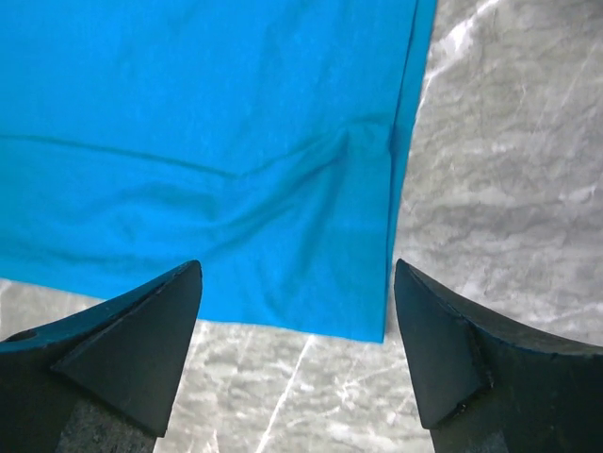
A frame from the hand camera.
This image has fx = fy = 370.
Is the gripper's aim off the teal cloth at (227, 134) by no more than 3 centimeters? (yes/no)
No
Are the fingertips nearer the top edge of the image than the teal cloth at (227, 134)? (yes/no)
No
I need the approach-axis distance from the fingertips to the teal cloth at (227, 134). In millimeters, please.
Approximately 110 millimeters
